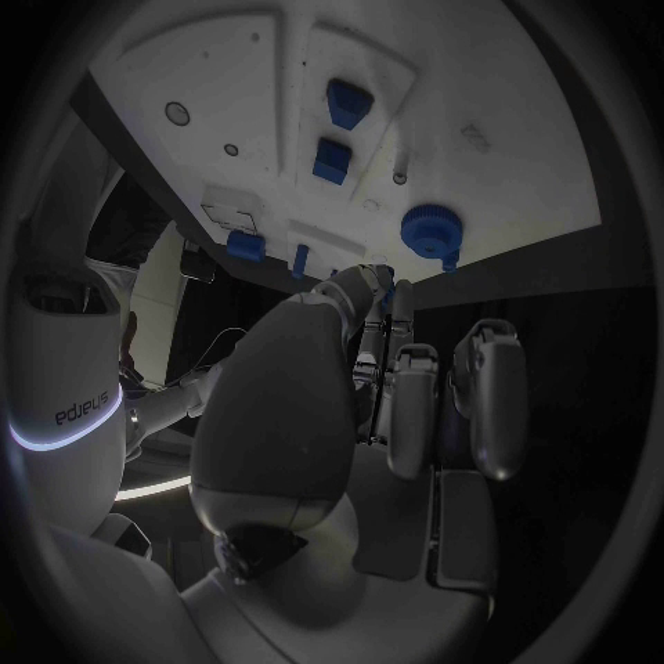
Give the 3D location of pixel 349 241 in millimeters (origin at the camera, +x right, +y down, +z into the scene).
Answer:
(19, -98, 242)

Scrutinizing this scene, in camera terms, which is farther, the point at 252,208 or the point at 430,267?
the point at 430,267

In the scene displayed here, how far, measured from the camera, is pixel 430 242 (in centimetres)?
15.6

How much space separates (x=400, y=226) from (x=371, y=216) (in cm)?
3.2

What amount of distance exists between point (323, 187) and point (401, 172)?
71 mm

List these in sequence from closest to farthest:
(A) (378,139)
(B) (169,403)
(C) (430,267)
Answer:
(A) (378,139) < (C) (430,267) < (B) (169,403)

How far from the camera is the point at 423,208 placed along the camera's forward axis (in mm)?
141

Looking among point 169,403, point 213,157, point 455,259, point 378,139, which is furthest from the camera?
point 169,403

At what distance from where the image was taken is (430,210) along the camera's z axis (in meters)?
0.138

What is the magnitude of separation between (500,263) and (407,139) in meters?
0.169

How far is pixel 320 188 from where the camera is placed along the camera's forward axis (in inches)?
5.85

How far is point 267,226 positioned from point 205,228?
0.149m

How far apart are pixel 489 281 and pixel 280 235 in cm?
31.8

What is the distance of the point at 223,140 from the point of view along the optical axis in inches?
4.08

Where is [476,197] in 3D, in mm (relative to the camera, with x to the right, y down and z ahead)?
(111, -86, 109)

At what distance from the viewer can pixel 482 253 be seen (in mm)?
167

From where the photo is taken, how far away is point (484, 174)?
0.089 metres

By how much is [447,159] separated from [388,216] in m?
0.083

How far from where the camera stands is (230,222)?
21.2 centimetres

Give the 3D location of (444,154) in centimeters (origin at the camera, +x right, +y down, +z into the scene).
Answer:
(7.2, -9.5, 9.1)

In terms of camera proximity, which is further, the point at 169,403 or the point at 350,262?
the point at 169,403

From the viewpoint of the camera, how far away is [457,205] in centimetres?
12.6
